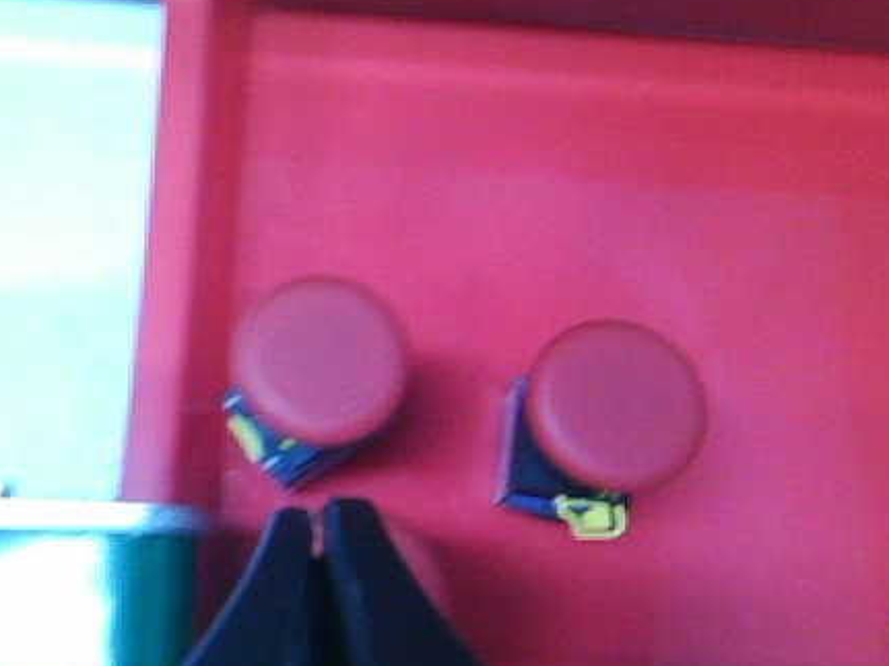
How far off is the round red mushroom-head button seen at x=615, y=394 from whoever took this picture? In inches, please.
8.6 inches
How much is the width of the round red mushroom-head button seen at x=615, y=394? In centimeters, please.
3.8 centimeters
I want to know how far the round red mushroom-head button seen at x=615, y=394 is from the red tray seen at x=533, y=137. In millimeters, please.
126 millimeters
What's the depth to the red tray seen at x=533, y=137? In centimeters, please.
32.1 centimeters
